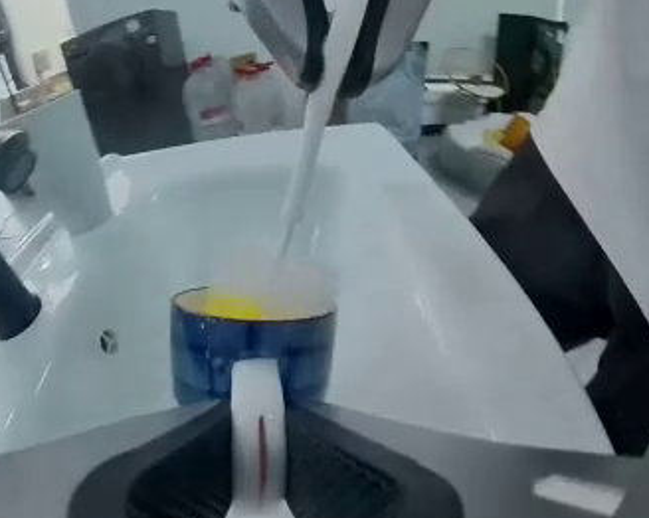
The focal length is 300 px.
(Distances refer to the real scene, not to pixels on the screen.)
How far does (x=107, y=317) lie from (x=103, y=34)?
179.6cm

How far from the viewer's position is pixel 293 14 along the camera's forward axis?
8.2 cm

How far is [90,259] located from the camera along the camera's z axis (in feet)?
0.659

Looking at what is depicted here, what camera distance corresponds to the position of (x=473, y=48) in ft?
6.776

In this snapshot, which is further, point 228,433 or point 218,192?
point 218,192

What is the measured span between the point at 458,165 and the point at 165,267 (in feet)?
6.487

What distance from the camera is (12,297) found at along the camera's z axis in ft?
0.422

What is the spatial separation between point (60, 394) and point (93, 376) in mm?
23

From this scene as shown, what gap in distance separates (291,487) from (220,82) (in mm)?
1882

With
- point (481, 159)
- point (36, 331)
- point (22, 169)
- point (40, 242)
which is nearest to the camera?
point (22, 169)

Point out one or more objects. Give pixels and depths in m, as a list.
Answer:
- brush (315, 133): 0.114 m
- blue cup (252, 343): 0.110 m

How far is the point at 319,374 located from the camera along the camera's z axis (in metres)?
0.123

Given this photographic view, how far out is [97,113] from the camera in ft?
4.272

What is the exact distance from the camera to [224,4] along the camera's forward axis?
4.940 feet

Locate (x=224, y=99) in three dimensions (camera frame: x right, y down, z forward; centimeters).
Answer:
(-55.2, -94.9, 155.9)

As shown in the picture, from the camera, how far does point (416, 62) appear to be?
5.379 ft

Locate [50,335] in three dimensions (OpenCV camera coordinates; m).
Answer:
(-0.179, 0.054, 0.143)

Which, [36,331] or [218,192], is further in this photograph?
[218,192]
